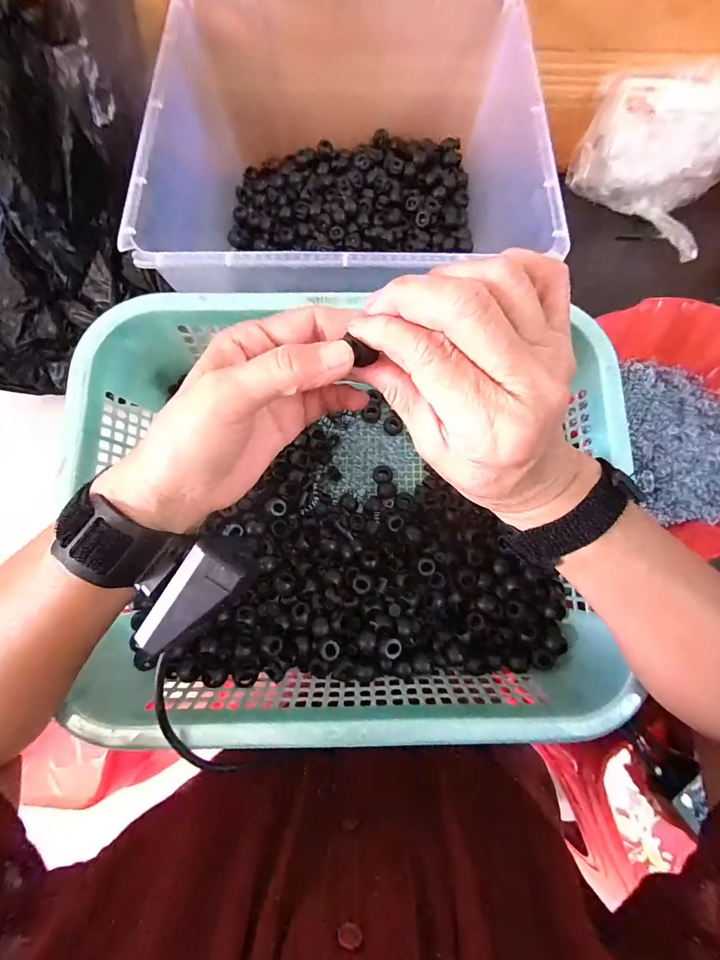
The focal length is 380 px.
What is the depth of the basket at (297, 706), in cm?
29.6
